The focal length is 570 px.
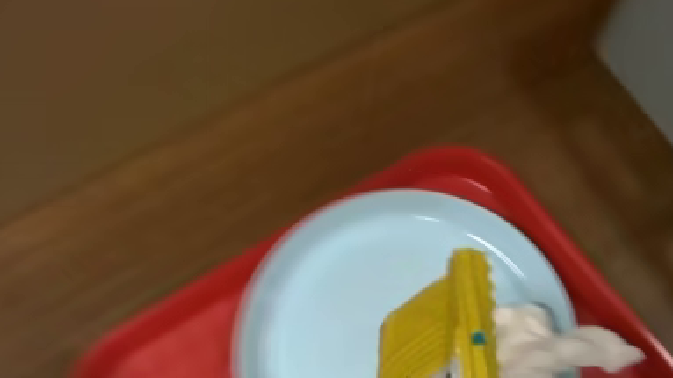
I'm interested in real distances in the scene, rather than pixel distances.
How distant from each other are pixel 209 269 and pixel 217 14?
0.152 m

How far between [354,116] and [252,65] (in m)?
0.075

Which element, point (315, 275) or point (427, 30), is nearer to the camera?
point (315, 275)

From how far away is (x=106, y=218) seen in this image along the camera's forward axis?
38.1 centimetres

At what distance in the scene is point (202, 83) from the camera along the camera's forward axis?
1.260ft

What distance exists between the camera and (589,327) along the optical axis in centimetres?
28.3

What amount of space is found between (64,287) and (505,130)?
11.75 inches

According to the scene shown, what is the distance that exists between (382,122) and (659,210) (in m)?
0.187

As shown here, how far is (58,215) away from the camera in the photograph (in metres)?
0.387

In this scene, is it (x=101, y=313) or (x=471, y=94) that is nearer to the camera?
(x=101, y=313)

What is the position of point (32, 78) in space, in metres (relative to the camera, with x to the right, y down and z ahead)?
(-0.160, -0.058, 0.319)

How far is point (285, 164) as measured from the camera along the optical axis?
0.385 m

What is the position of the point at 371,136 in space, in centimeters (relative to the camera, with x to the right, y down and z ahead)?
(2.4, -3.5, 38.8)

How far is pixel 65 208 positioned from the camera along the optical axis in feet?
1.274

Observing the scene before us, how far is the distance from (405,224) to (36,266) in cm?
23.3

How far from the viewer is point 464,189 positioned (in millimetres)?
356

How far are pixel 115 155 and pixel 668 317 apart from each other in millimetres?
360

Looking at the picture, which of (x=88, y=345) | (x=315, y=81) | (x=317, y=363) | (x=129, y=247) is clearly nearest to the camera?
(x=317, y=363)

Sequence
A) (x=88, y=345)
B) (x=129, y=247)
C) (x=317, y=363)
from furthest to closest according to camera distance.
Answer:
(x=129, y=247), (x=88, y=345), (x=317, y=363)

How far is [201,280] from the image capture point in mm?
340

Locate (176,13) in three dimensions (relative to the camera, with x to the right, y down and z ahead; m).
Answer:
(-0.088, -0.097, 0.335)

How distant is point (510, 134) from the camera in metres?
0.376
